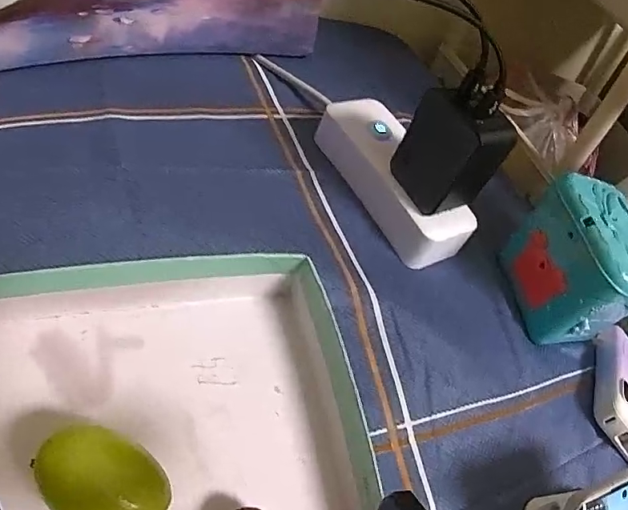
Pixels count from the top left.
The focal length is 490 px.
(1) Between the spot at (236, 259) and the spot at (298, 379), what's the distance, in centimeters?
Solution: About 6.0 cm.
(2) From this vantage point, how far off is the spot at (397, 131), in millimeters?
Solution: Somewhere near 312 mm.
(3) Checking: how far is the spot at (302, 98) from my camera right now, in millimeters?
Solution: 355 mm from the camera.
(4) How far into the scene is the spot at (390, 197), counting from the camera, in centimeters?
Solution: The depth is 28.2 cm.
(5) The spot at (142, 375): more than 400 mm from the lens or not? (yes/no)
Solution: no
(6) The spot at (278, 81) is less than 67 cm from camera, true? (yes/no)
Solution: yes
